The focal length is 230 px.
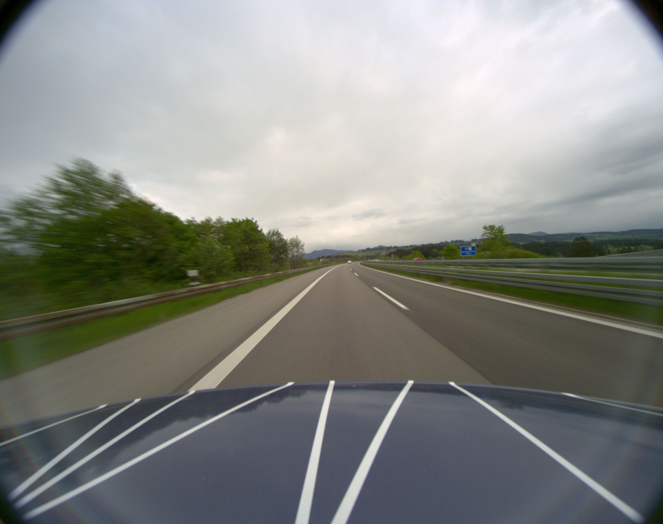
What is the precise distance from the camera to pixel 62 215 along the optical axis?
1353 cm

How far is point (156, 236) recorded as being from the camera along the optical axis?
17.3m

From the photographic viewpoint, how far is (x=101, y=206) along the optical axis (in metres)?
12.7

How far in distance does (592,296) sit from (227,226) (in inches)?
1100

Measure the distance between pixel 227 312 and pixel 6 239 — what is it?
12.2 metres

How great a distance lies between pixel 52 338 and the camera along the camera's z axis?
433 cm

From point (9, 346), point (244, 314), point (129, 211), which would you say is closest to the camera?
point (9, 346)

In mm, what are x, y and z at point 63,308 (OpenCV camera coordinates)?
(-11735, 1928, 10151)

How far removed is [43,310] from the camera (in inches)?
385

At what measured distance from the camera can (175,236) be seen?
68.1 feet

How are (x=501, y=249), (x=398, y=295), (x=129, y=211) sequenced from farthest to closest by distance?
(x=501, y=249) > (x=129, y=211) > (x=398, y=295)

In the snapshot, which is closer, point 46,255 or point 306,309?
point 306,309

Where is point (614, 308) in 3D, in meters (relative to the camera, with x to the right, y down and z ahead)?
(7.12, 1.10, 5.88)

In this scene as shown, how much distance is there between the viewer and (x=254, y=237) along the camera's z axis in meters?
32.9

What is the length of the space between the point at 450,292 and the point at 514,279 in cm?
270

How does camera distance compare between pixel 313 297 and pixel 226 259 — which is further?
pixel 226 259

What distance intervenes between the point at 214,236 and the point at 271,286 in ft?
39.8

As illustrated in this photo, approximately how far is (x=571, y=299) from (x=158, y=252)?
24.9 metres

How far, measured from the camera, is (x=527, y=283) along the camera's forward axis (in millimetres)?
8495

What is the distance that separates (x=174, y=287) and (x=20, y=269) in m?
6.56

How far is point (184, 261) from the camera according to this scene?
17.6 metres

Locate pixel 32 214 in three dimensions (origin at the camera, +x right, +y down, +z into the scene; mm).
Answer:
(-14811, -2484, 11482)

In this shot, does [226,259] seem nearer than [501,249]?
Yes
